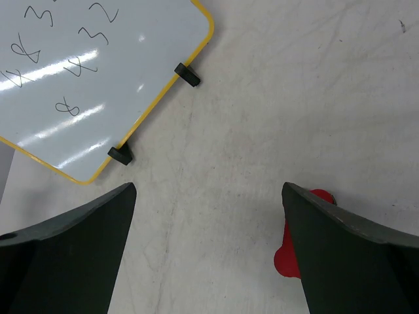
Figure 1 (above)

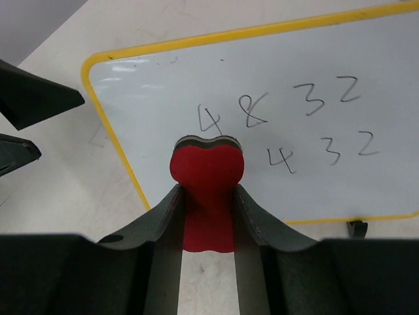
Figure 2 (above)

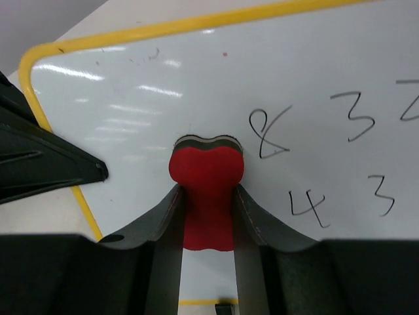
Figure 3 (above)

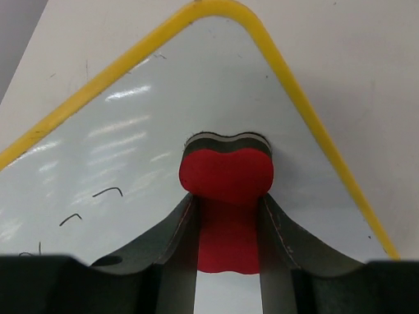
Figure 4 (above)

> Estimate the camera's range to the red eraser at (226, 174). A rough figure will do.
~131mm
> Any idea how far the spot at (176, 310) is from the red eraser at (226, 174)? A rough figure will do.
~62mm
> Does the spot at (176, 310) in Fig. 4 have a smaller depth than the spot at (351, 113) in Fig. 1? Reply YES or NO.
YES
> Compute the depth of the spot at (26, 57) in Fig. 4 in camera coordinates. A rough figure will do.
~554mm
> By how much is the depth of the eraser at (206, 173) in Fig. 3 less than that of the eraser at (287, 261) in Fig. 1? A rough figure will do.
65mm
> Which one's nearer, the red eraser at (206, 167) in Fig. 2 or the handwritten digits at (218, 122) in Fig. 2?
The red eraser
